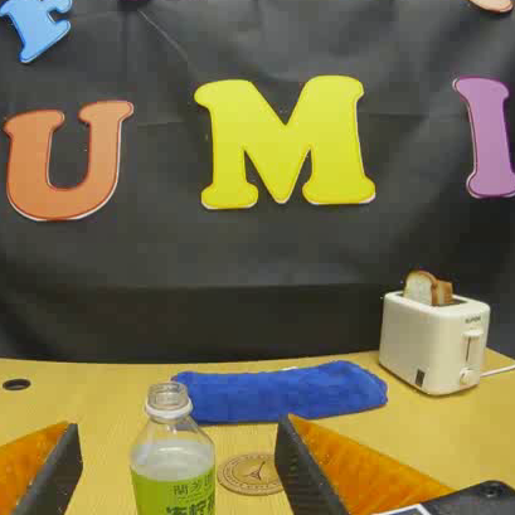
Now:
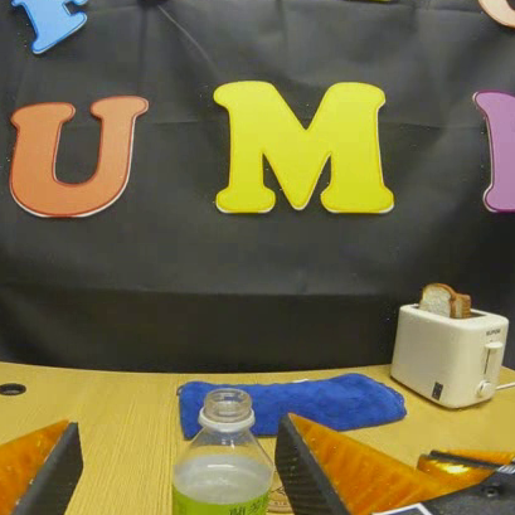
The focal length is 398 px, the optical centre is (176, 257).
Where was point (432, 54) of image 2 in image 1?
[411, 43]
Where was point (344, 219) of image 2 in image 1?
[326, 211]
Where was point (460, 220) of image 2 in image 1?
[444, 207]
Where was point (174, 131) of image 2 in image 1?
[159, 132]
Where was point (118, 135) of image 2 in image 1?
[106, 138]
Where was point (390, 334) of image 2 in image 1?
[377, 321]
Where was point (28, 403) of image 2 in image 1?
[30, 400]
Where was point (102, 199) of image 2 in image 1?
[94, 201]
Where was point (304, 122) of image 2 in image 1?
[283, 117]
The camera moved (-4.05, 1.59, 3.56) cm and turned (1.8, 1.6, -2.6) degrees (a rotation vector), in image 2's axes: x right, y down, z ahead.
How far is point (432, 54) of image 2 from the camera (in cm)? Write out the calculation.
Same point in image 1: (411, 43)
Lens distortion: too large to triangulate
Depth ≈ 62.5 cm
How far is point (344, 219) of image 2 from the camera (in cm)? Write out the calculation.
Same point in image 1: (326, 211)
Lens distortion: too large to triangulate
Depth ≈ 66.4 cm
